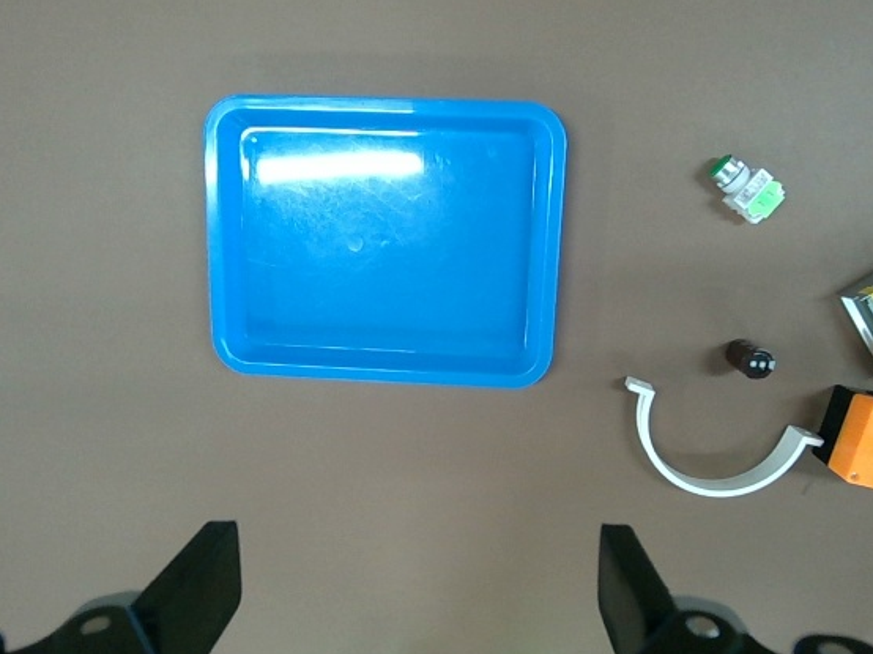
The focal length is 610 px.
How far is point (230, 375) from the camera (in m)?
0.633
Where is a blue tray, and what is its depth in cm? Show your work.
Location: (383, 230)
Endpoints: (209, 237), (559, 245)
Size in pixels = sqrt((559 - 209)**2 + (245 - 237)**2) = 350 px
True size ~ 33.1 cm
Distance = focal length * true size / size in pixels = 610 * 33.1 / 350 = 57.7 cm
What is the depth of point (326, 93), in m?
0.572
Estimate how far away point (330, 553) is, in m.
0.667
